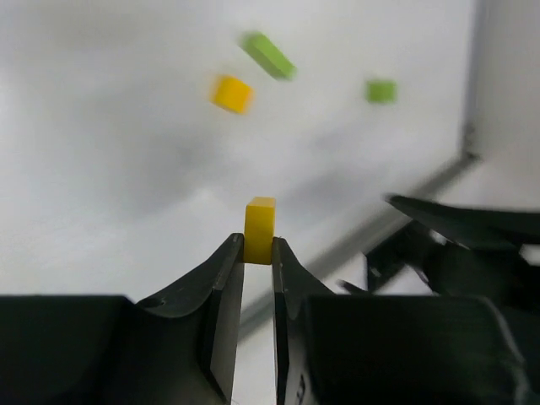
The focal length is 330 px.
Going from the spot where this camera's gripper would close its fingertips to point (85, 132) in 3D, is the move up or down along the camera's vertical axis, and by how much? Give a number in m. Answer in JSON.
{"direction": "up", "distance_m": 0.073}

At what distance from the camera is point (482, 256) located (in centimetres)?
23.9

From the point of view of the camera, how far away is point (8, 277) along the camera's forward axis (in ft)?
0.820

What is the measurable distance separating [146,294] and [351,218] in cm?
30.1

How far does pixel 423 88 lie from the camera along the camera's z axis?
495 millimetres

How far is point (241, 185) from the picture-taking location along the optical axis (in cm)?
35.3

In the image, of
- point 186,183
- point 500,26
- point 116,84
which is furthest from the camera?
point 500,26

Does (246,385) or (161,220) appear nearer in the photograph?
(161,220)

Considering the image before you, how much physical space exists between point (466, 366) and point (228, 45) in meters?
0.314

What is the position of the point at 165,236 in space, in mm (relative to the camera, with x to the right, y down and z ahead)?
(-100, 30, 319)

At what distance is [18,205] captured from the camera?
9.43 inches

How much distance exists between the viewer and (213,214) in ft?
1.127

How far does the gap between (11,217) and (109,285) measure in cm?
9.8

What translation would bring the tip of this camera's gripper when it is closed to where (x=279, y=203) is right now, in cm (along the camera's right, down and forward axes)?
(1.7, -1.9, 24.5)

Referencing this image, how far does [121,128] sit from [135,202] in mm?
65

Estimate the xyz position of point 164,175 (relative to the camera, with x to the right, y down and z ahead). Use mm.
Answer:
(-95, -27, 299)

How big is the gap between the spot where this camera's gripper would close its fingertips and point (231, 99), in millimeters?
179

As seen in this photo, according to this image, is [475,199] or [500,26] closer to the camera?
[500,26]

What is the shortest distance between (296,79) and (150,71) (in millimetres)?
154

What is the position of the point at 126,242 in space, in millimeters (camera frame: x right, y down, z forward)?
(-129, 33, 298)

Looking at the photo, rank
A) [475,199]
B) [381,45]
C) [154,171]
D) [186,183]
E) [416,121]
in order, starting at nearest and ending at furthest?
[154,171]
[186,183]
[381,45]
[416,121]
[475,199]

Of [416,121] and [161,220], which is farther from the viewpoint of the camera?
[416,121]

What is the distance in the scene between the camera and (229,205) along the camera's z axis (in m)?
0.352

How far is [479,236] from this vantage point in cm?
22.5

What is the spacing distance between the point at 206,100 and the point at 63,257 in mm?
180

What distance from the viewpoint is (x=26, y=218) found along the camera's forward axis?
9.65 inches

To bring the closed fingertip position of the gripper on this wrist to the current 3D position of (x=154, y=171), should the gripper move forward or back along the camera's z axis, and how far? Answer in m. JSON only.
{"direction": "forward", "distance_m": 0.143}
